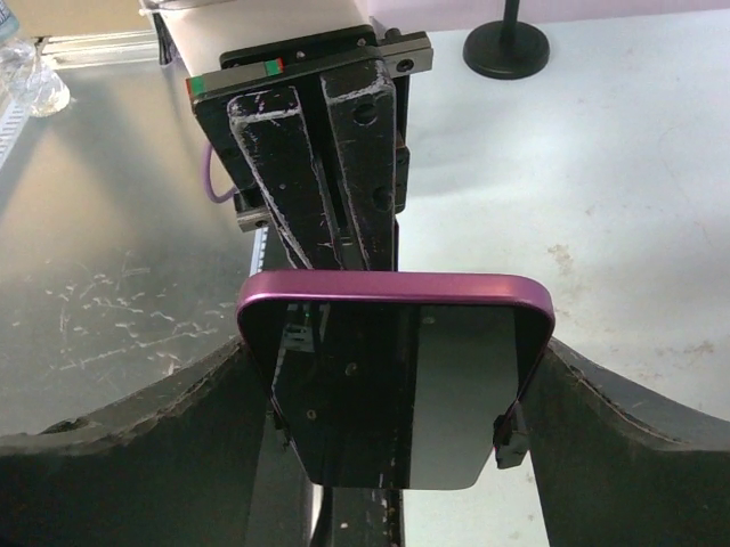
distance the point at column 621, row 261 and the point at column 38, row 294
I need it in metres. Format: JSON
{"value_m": 0.582}
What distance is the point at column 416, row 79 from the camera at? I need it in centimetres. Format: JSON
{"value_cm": 63.9}
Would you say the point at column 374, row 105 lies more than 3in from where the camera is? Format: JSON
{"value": true}
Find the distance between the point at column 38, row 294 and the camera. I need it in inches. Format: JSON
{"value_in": 20.4}
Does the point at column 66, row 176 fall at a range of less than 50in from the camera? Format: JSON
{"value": true}
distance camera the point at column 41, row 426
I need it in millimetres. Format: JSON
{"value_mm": 438}
